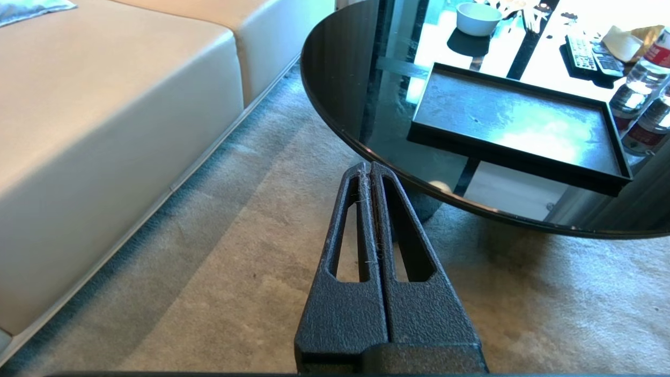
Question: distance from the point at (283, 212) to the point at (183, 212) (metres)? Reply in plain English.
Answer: Straight-line distance, the point at (283, 212) to the point at (183, 212): 0.292 meters.

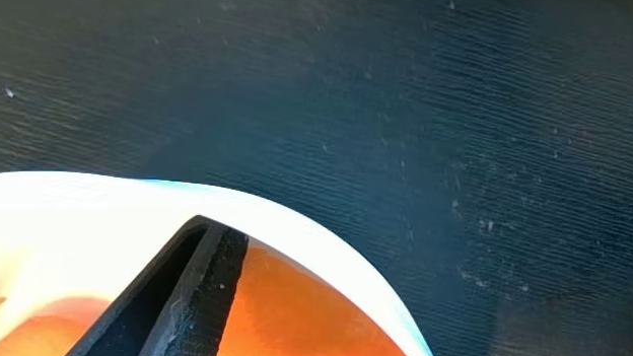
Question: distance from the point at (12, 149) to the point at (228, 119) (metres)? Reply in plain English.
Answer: Straight-line distance, the point at (12, 149) to the point at (228, 119): 0.033 meters.

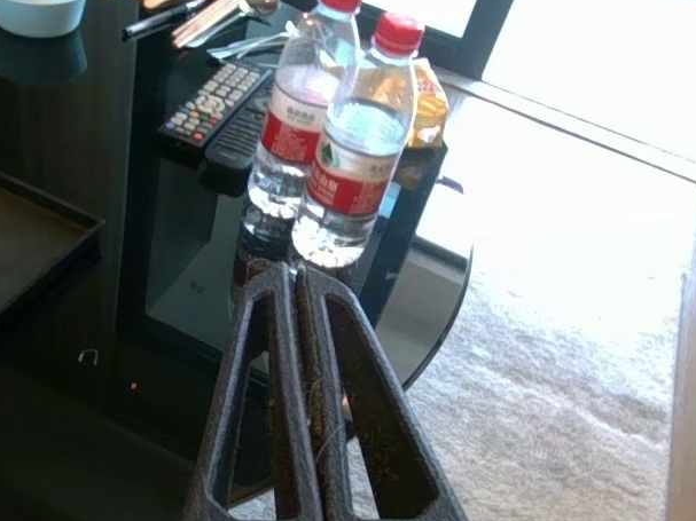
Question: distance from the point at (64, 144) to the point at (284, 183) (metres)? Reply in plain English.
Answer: Straight-line distance, the point at (64, 144) to the point at (284, 183): 0.222 meters.

